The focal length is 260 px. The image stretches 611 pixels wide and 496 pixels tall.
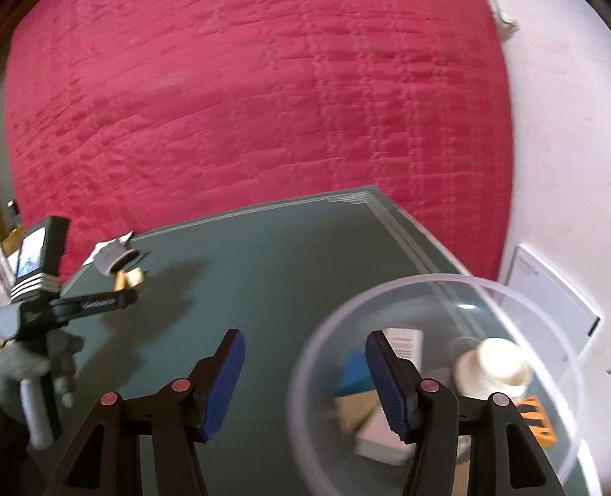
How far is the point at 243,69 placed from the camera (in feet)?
1.51

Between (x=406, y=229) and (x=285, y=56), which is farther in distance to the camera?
(x=285, y=56)

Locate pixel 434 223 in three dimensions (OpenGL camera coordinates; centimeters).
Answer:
(34.7, 7.0, -63.8)

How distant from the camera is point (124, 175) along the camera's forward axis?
52.9 centimetres

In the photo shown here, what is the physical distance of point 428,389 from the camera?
0.223ft

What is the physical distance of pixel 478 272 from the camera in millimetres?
731

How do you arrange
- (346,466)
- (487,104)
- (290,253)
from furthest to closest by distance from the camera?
(487,104) > (290,253) > (346,466)

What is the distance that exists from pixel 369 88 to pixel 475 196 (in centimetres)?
41.7

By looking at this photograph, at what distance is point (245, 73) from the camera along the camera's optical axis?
46.4 centimetres

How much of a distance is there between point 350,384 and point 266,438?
0.07m

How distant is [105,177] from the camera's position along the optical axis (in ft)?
1.71

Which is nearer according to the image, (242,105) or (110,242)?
(242,105)

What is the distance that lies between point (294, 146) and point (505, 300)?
50.5 centimetres

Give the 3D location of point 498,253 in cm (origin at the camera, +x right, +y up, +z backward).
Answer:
(66.3, -0.5, -71.1)

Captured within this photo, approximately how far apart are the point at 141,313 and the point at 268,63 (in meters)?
0.54

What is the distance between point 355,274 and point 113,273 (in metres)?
0.43

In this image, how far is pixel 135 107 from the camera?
461mm

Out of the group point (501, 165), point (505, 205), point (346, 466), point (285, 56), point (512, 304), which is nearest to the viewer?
point (346, 466)

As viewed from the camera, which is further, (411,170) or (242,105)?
(411,170)

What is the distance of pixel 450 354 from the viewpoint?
0.582 feet

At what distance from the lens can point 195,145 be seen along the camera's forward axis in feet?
1.74

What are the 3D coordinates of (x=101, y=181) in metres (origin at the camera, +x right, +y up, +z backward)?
(-0.549, 0.194, -0.523)

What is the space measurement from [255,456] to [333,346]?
0.335 feet
